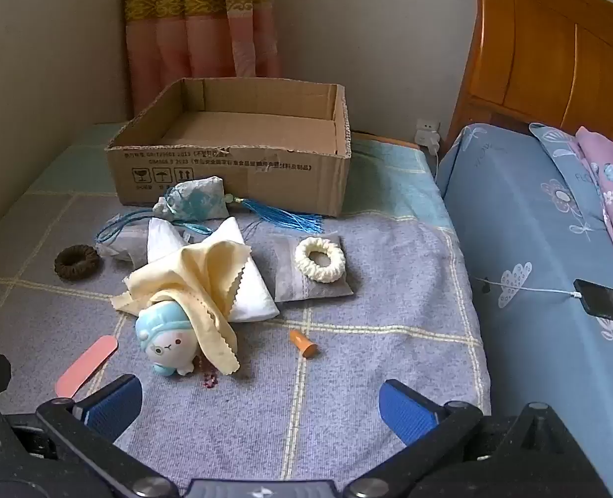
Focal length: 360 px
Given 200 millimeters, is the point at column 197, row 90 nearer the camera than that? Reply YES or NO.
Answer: NO.
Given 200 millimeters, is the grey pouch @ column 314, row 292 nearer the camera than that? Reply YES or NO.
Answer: NO.
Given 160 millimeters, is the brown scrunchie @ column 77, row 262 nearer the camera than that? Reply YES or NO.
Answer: NO.
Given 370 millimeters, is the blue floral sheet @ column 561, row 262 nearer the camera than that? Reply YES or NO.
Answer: NO.
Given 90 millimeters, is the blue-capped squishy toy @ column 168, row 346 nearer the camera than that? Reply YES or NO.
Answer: NO.
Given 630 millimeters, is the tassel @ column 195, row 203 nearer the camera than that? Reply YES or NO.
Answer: YES.
